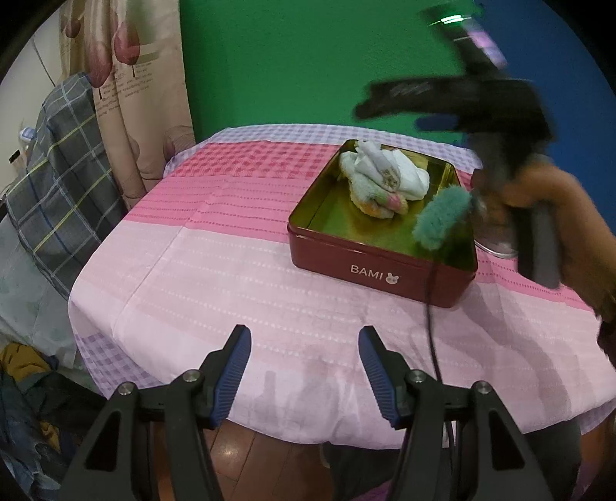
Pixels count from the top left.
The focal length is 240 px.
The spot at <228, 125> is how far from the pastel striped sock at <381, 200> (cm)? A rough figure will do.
58
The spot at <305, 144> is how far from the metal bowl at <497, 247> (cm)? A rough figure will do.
42
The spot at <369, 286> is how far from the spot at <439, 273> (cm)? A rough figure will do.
7
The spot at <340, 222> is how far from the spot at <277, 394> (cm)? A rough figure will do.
21
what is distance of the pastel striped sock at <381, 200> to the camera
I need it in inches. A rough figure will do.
11
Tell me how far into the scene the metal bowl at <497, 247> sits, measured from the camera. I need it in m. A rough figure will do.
0.24
